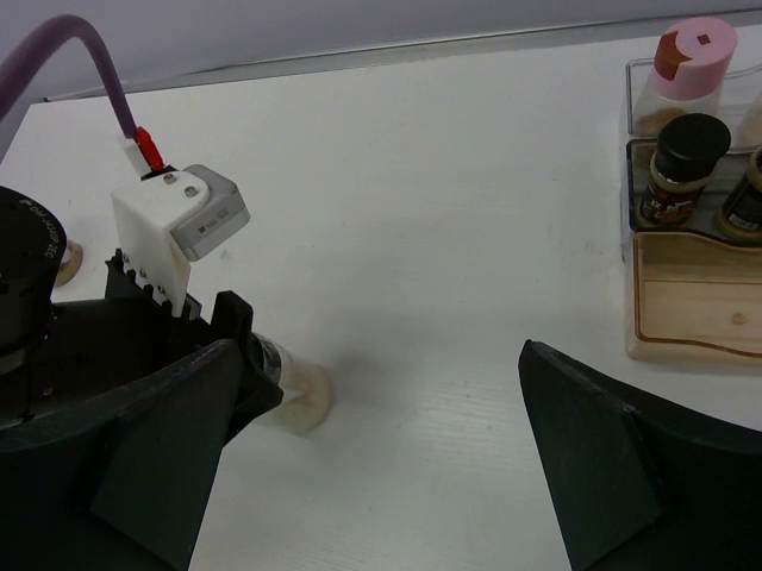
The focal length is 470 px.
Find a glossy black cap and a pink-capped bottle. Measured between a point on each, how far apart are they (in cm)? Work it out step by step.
Glossy black cap: pixel (694, 139), depth ≈ 29.8 cm
Pink-capped bottle: pixel (694, 52), depth ≈ 31.6 cm
Offset across the image ≈ 6.6 cm
Depth offset = 31.6 - 29.8 = 1.8 cm
Distance = √(offset across the image² + depth offset²) = √(6.6² + 1.8²) = 6.8 cm
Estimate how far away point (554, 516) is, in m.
0.334
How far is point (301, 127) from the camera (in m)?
0.558
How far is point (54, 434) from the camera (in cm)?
7.3
